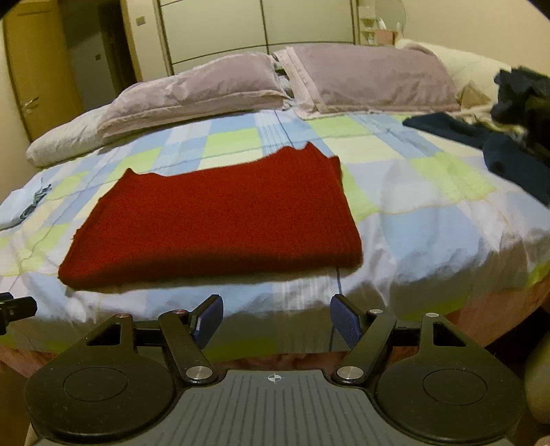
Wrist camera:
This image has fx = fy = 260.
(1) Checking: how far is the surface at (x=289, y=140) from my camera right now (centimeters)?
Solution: Measured from the camera, the surface at (x=289, y=140) is 57.8 cm away.
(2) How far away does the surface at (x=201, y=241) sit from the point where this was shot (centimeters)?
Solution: The surface at (x=201, y=241) has a depth from the camera of 27.4 cm.
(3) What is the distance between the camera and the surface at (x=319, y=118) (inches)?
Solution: Along the camera's viewing axis, the surface at (x=319, y=118) is 26.9 in out.
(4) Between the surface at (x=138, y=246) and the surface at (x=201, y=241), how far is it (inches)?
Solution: As the crow flies, the surface at (x=201, y=241) to the surface at (x=138, y=246) is 3.4 in.
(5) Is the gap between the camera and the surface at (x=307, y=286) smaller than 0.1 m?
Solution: nope
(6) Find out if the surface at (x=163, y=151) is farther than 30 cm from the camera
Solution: yep
